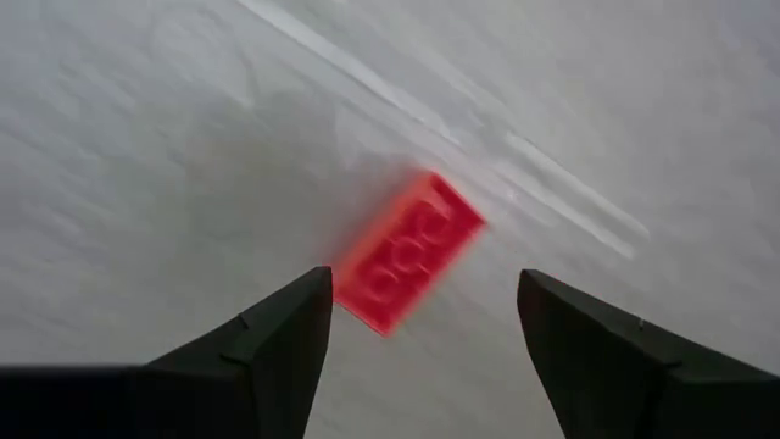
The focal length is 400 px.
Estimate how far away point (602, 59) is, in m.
0.183
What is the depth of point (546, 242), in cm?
19.7
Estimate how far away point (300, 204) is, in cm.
16.9
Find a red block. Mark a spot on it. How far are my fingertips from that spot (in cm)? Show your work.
Where the fingertips would meet: pixel (428, 287), depth ≈ 10.9 cm
Red block: pixel (388, 270), depth ≈ 15.5 cm
Forward = object depth - fingertip depth = 15.5 - 10.9 = 4.6 cm
Right of the fingertips ≈ -1.1 cm
Down from the fingertips ≈ 0.1 cm
Distance = √(forward² + right² + down²) = √(4.6² + (-1.1)² + 0.1²) = 4.7 cm
